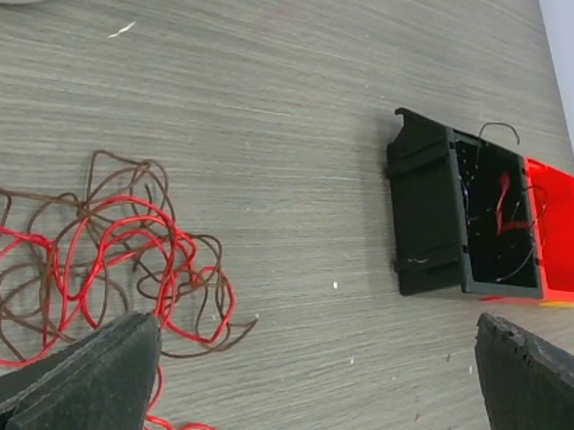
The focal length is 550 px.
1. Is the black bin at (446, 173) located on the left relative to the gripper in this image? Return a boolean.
false
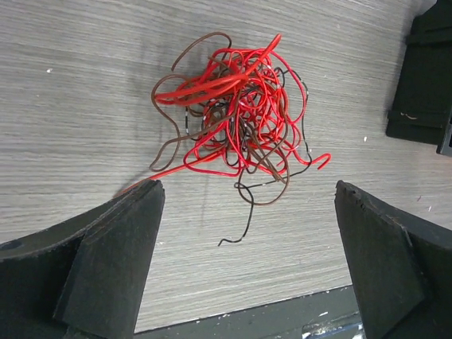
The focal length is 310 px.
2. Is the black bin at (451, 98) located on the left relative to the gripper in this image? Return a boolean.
false
